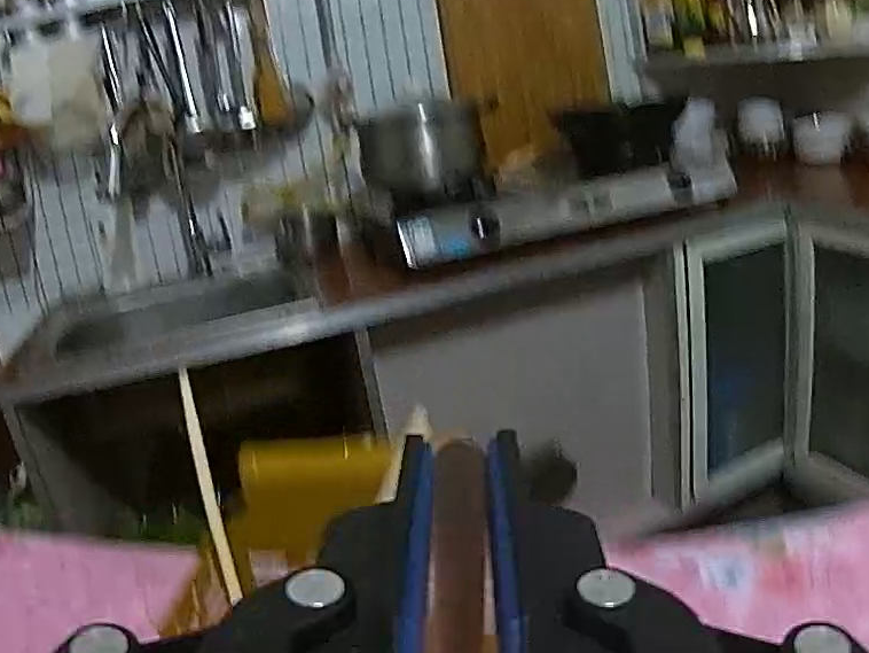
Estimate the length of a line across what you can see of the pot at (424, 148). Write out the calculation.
Physical size ~ 23.4 cm
Opposite edges: (360, 159), (483, 140)
Size in pixels = sqrt((483 - 360)**2 + (159 - 140)**2) = 124 px
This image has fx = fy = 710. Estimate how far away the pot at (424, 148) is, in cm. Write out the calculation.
Distance from the camera = focal length * physical size / size in pixels = 710 * 23.4 / 124 = 134.0 cm
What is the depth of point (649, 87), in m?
1.846
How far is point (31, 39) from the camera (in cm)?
122.7
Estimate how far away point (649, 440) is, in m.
1.418
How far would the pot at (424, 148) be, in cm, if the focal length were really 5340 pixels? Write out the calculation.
Distance from the camera = focal length * physical size / size in pixels = 5340 * 23.4 / 124 = 1007.7 cm
